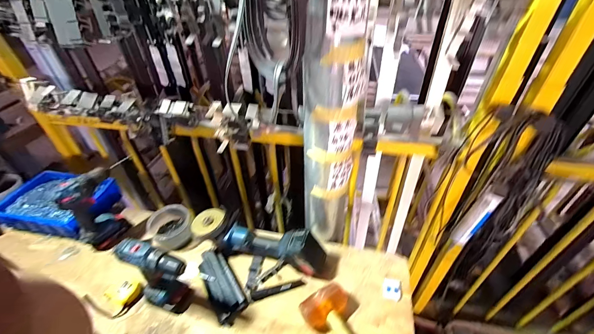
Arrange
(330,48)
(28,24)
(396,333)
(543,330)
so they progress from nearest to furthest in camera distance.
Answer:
(330,48)
(396,333)
(28,24)
(543,330)

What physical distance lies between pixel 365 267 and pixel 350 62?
0.549 metres

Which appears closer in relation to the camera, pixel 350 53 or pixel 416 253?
pixel 350 53

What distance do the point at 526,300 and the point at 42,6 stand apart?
2085 millimetres

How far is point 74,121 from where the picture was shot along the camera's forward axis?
1076mm

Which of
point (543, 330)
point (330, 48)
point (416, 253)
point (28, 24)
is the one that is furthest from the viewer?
point (543, 330)

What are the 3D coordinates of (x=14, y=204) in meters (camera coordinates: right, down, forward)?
(-1.009, 0.135, 0.988)

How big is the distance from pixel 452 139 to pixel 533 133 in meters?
0.198

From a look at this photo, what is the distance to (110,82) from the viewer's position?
4.145 ft

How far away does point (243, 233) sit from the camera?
79.9 centimetres

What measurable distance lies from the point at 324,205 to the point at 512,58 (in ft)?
1.795

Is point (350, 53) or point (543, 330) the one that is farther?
point (543, 330)

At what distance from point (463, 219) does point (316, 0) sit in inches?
30.87

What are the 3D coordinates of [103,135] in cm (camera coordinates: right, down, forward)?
(-79.9, -13.1, 114.1)

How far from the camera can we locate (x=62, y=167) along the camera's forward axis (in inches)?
48.38

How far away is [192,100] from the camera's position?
3.398 ft

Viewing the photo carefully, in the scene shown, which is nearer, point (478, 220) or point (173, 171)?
point (478, 220)

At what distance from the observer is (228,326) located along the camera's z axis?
667mm

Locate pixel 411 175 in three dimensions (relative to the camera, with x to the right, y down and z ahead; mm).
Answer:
(425, 32, 1022)

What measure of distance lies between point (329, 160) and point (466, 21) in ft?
1.299

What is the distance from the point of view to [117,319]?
700mm

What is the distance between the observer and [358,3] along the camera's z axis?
430 mm

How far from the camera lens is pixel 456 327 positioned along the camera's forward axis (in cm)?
129.4
